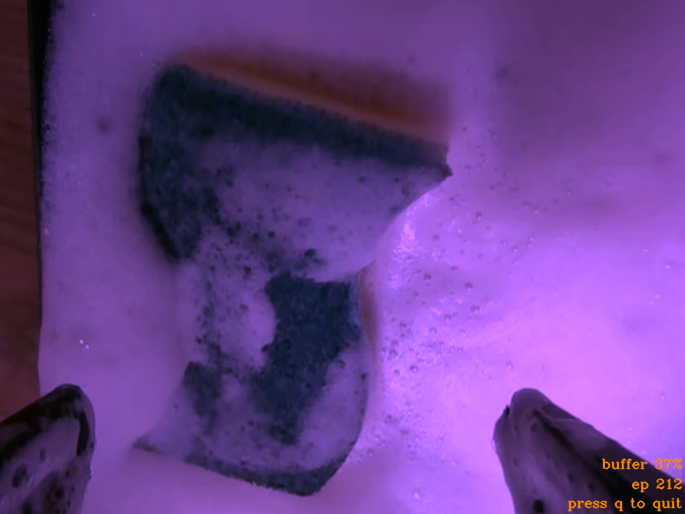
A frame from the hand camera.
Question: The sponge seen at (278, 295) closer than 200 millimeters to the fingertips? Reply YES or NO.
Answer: YES

